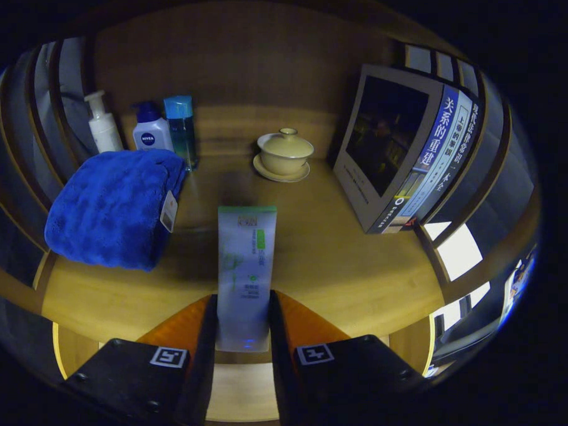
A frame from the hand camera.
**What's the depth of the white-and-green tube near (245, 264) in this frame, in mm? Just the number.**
125

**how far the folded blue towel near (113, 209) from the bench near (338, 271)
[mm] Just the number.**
268

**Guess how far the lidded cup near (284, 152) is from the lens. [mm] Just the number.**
282

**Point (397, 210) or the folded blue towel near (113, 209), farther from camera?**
point (397, 210)

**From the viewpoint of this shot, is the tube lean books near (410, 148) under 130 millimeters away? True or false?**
false

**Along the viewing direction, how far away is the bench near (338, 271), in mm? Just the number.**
227

